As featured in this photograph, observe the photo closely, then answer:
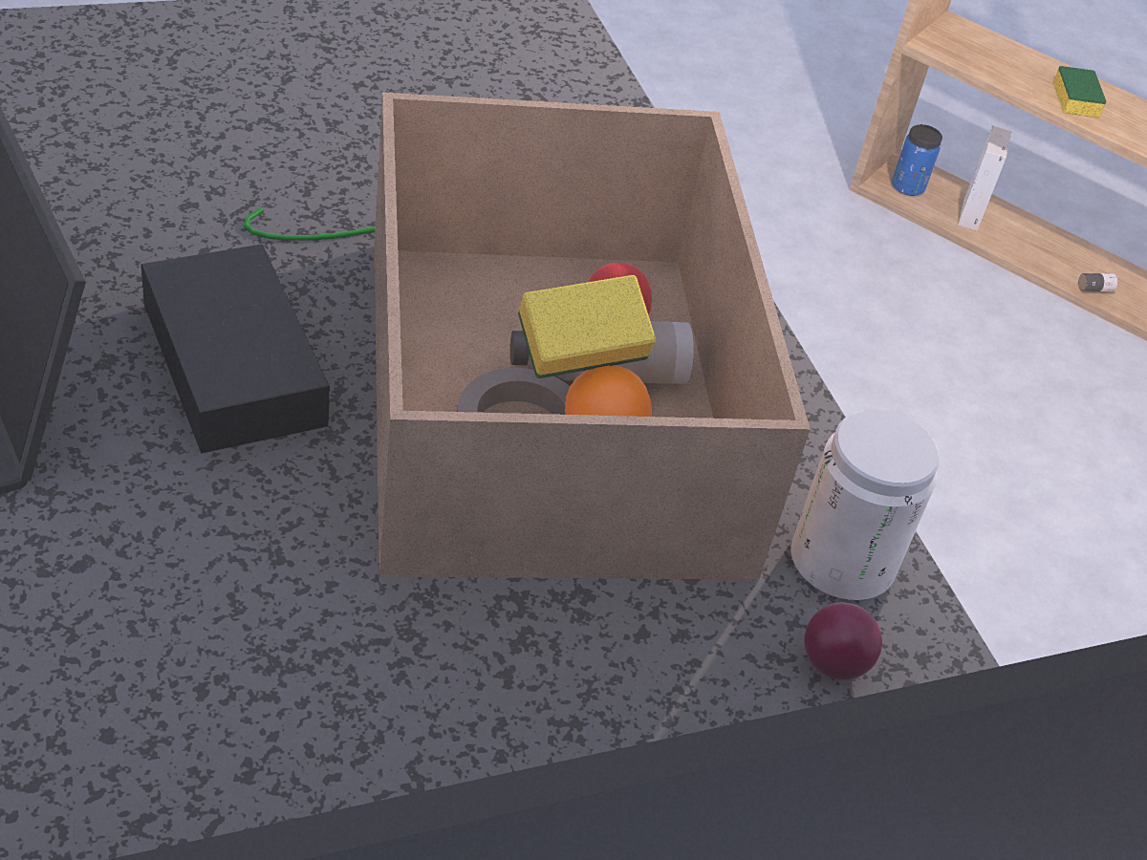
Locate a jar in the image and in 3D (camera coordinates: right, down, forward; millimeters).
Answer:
(865, 504), at (216, 55, 1158)

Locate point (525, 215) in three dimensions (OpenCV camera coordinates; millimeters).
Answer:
(-45, -199, 1452)

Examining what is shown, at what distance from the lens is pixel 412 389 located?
133.8cm

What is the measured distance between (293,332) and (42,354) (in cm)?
22.1

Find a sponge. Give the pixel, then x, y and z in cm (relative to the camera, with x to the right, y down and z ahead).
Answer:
(586, 326), at (1.0, -8.2, 123.5)

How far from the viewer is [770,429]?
1119mm

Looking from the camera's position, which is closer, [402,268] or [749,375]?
[749,375]

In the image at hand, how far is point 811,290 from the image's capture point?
110.81 inches

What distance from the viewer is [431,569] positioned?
1.194 metres

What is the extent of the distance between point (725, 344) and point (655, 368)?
6.6 cm

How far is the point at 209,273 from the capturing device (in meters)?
1.340

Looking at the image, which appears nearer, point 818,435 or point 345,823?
point 345,823

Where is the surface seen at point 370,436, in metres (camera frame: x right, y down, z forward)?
(-0.168, 0.005, 1.297)

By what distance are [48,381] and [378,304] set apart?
11.44 inches

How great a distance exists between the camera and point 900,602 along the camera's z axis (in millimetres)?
1245

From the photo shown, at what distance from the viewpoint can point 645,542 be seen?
3.922 ft

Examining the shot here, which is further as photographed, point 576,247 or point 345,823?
point 576,247

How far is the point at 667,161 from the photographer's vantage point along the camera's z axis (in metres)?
1.424

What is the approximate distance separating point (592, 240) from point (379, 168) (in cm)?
22.3
